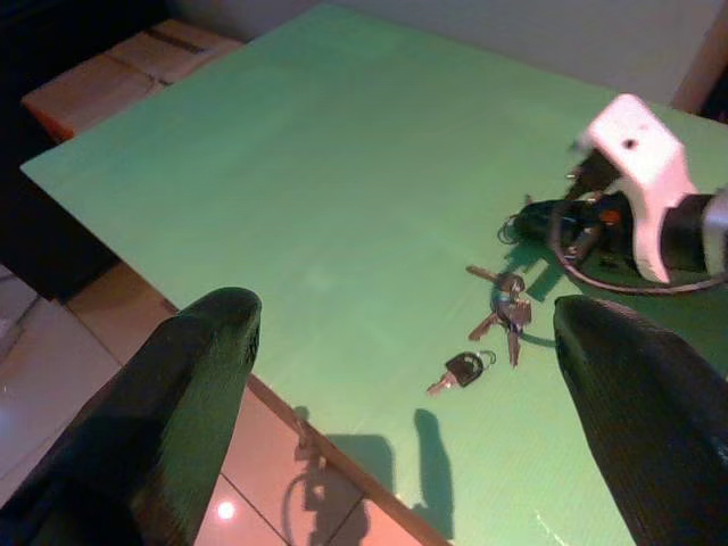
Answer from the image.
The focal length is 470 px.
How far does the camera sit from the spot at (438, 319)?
330 millimetres.
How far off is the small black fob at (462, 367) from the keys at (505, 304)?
61 millimetres.
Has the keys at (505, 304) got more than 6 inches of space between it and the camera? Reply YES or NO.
YES.
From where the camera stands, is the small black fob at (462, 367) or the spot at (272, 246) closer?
The small black fob at (462, 367).
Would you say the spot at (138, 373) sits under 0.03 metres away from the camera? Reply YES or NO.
NO.
